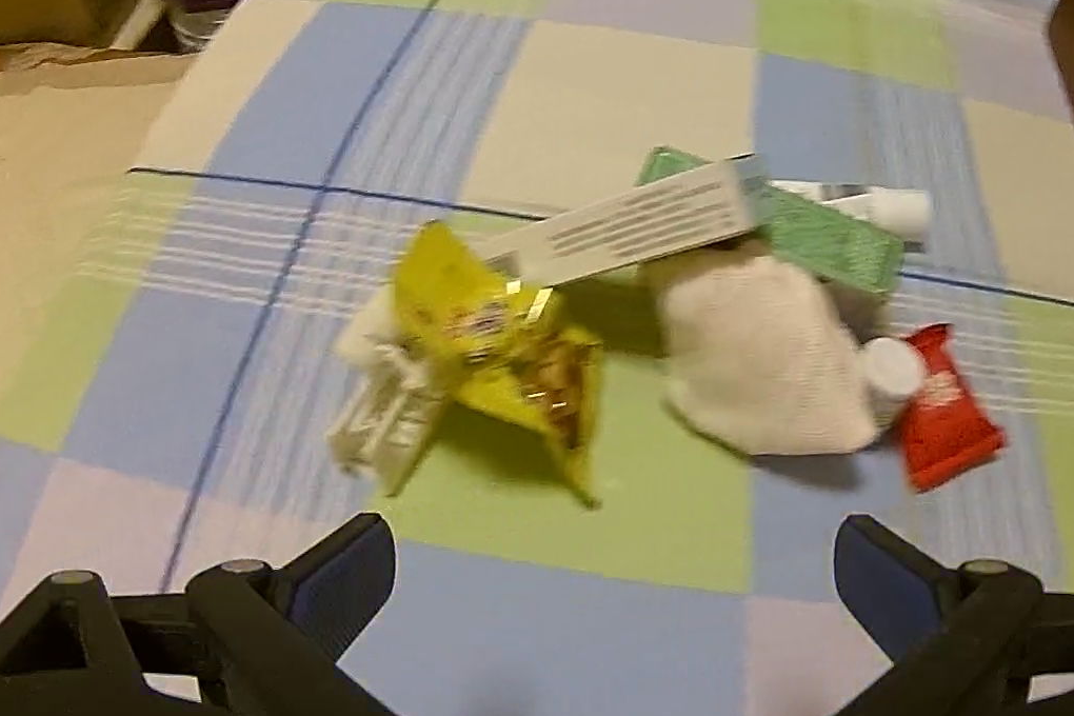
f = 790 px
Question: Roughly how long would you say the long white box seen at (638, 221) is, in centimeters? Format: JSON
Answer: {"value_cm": 10.4}

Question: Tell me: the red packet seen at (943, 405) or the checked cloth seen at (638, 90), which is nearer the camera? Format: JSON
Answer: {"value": "red packet"}

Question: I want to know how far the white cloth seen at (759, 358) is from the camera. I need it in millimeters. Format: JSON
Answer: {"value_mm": 283}

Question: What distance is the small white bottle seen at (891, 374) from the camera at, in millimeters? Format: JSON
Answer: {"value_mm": 290}

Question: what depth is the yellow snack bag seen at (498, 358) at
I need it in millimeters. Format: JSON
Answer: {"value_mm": 269}

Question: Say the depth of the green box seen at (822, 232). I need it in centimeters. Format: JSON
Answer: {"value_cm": 31.6}

